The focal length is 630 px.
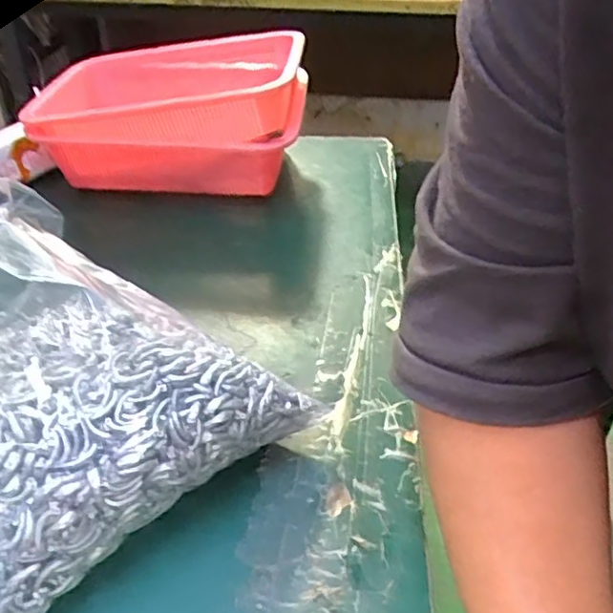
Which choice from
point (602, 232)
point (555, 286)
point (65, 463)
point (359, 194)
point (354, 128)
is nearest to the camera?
point (602, 232)

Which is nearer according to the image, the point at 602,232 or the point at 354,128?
the point at 602,232

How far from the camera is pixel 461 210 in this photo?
259 mm

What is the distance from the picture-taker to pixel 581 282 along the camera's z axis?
24.0 centimetres

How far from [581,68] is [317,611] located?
262 mm

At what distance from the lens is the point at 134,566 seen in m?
0.33

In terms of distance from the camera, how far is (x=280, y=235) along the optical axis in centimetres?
59.1

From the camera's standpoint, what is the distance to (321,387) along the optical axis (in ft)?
1.40

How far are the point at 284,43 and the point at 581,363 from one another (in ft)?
1.77

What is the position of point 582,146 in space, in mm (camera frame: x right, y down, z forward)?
(88, -51, 202)

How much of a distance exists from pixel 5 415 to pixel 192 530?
4.59 inches

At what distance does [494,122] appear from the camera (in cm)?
22.7

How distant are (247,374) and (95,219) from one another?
0.33 metres

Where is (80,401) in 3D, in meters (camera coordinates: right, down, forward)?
(-0.108, 0.046, 0.304)

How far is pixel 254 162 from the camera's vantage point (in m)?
0.59

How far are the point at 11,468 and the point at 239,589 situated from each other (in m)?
0.13

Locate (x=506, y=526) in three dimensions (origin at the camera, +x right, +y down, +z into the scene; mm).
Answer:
(84, 93, 267)

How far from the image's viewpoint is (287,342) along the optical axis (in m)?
0.47

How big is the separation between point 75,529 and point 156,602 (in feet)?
0.19

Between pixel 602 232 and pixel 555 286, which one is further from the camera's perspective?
pixel 555 286

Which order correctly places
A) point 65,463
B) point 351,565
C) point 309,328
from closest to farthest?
point 65,463
point 351,565
point 309,328

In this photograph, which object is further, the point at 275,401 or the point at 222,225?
the point at 222,225

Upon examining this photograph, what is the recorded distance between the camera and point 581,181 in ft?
0.69
